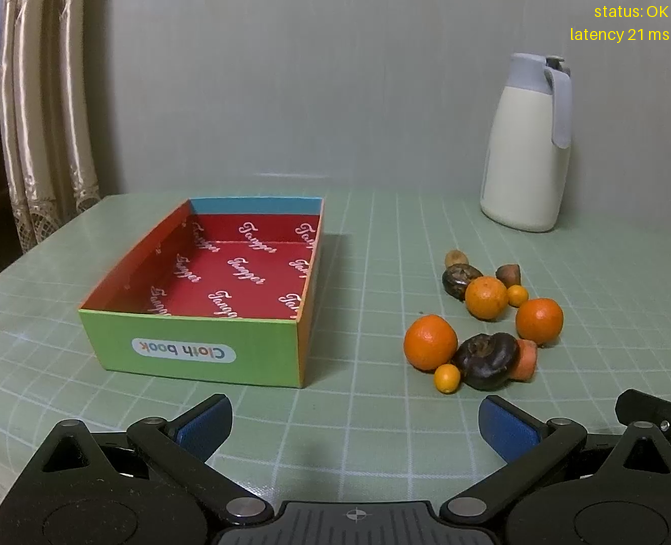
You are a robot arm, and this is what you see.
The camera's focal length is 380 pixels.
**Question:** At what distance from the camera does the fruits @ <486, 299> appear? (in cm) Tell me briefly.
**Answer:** That's 30.7 cm.

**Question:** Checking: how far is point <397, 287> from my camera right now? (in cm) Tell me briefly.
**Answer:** I'd estimate 37.0 cm.

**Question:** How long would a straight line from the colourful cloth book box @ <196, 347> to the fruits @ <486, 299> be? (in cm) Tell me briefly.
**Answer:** About 23.5 cm apart.

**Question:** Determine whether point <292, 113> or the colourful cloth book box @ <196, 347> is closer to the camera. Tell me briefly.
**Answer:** The colourful cloth book box @ <196, 347>, it seems.

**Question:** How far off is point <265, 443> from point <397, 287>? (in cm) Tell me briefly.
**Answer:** roughly 21.1 cm

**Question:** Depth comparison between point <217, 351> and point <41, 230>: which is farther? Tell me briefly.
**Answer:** Probably point <41, 230>.

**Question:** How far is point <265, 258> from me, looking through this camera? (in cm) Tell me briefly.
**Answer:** The camera is 41.7 cm from point <265, 258>.

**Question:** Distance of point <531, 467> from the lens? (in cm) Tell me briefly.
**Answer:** Maybe 6.6 cm.

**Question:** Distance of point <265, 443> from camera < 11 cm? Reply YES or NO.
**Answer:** NO.

